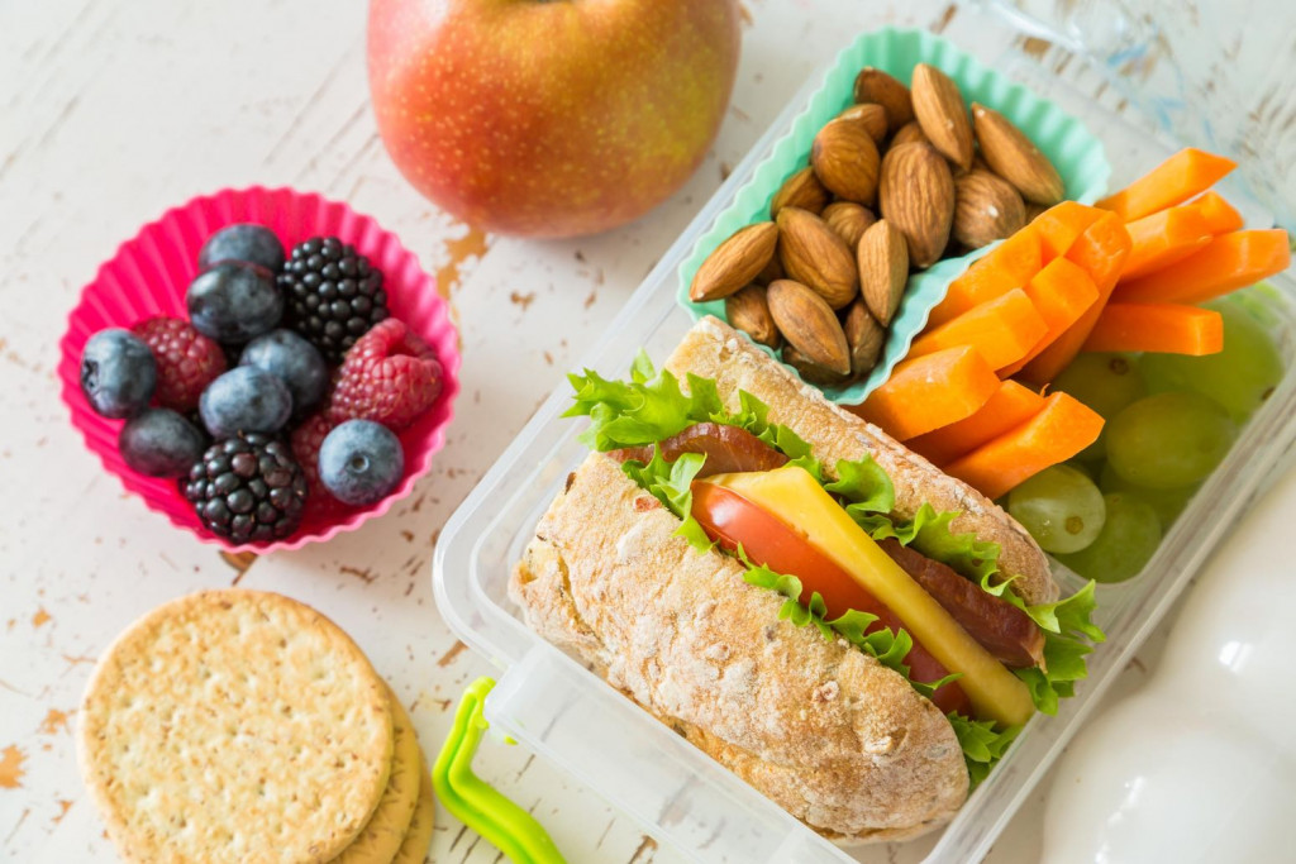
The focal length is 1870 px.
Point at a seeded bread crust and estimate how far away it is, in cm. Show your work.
Position in the image: (739, 636)
Edges: (587, 462), (957, 807)
Apparent size = √((957 − 587)² + (807 − 462)²) = 506 px
Real size ≈ 8.7 cm
Depth = focal length × real size ÷ apparent size = 1870 × 8.7 ÷ 506 = 32.2 cm
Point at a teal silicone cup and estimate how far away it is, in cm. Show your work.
Position in the image: (833, 98)
Edges: (679, 295), (1039, 98)
Apparent size = √((1039 − 679)² + (295 − 98)²) = 410 px
Real size ≈ 8.2 cm
Depth = focal length × real size ÷ apparent size = 1870 × 8.2 ÷ 410 = 37.4 cm
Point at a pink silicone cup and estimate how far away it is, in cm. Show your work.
Position in the image: (163, 291)
Edges: (70, 315), (454, 345)
Apparent size = √((454 − 70)² + (345 − 315)²) = 385 px
Real size ≈ 8.0 cm
Depth = focal length × real size ÷ apparent size = 1870 × 8.0 ÷ 385 = 38.9 cm
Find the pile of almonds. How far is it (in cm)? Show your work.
Position in the image: (859, 251)
Edges: (743, 330), (1003, 115)
Apparent size = √((1003 − 743)² + (330 − 115)²) = 337 px
Real size ≈ 6.5 cm
Depth = focal length × real size ÷ apparent size = 1870 × 6.5 ÷ 337 = 36.1 cm
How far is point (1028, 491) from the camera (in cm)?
34.2
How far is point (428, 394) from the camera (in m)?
0.366
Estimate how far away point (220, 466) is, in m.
0.356
